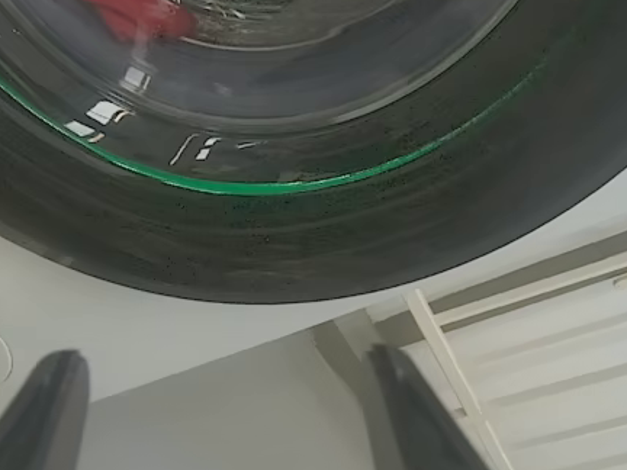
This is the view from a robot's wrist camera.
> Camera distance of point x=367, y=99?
0.387 m
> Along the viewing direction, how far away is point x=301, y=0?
0.415 m
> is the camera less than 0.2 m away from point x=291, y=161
no
